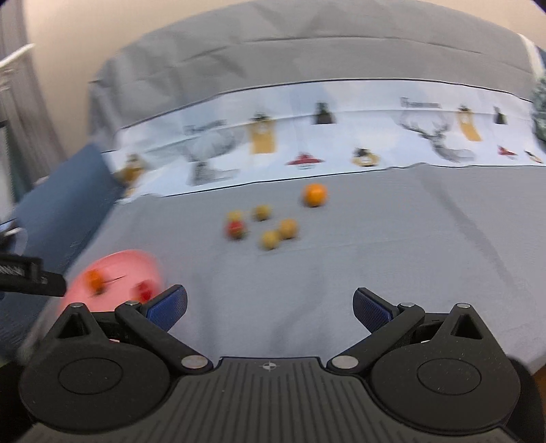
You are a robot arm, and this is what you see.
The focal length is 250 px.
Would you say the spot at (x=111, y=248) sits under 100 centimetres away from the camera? Yes.
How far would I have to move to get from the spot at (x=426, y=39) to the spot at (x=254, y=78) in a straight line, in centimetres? 52.6
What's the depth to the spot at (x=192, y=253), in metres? 0.398
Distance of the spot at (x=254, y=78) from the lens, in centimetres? 55.8
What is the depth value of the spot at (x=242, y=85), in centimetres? 56.4
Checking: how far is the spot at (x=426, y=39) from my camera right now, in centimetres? 48.1
